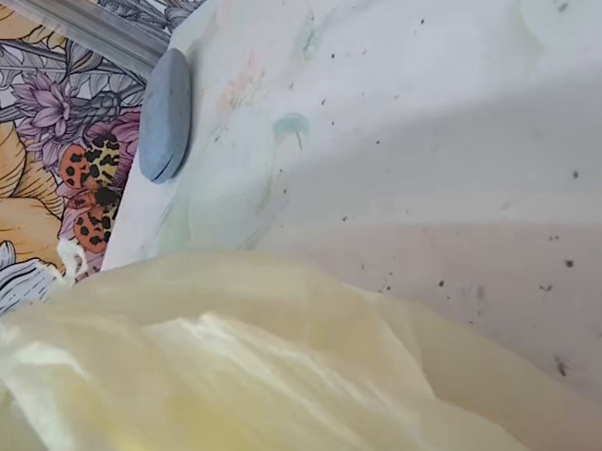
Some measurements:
| spatial distance the spot at pixel (184, 56) to the spot at pixel (446, 1) (millimeters) | 384 |
| the spot at pixel (446, 1) observed depth (millimeters) | 268 |
| less depth (the spot at pixel (349, 154) vs the spot at pixel (184, 56)) | spot at pixel (349, 154) |
| the spot at pixel (226, 93) behind the spot at pixel (549, 232) (depth) (millimeters) | 310 |
